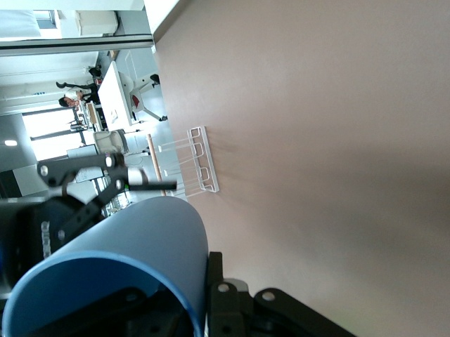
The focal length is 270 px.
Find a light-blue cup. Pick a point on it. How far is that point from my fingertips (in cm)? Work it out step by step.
Where the fingertips would meet: pixel (208, 268), depth ~ 16.4 cm
Light-blue cup: pixel (152, 243), depth ~ 10.8 cm
Forward = object depth - fingertip depth = 10.8 - 16.4 = -5.6 cm
Right of the fingertips ~ -1.9 cm
Down from the fingertips ~ -3.0 cm
Straight-line distance = sqrt(forward**2 + right**2 + down**2) = sqrt((-5.6)**2 + (-1.9)**2 + (-3.0)**2) = 6.6 cm
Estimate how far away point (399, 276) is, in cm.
42.0
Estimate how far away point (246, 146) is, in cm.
71.3
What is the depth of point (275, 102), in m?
0.567
